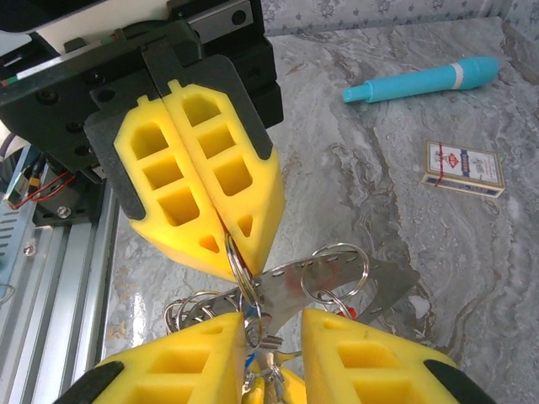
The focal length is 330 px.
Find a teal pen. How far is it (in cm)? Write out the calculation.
Position in the image: (468, 73)
Opposite edges: (344, 101), (499, 66)
Size in pixels = √((499 − 344)² + (101 − 66)²) = 159 px
True size ≈ 23.7 cm
Distance from the camera = focal length × true size / size in pixels = 330 × 23.7 / 159 = 49.2 cm
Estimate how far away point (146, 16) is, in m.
0.124
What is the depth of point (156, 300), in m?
0.313
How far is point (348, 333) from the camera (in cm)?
7.5
